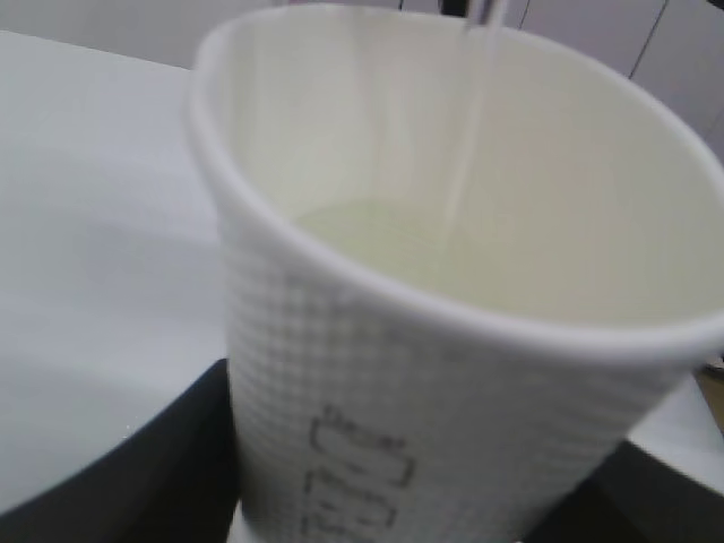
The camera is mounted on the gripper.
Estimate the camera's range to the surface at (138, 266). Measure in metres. It's about 0.300 metres away.
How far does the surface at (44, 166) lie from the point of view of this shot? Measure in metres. It's about 0.351 metres away.
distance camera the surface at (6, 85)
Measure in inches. I'd say 16.6 inches.
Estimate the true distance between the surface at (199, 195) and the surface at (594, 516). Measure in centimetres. That's roughly 33.0 centimetres.
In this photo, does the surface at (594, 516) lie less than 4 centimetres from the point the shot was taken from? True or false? false
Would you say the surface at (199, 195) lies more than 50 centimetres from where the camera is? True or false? false
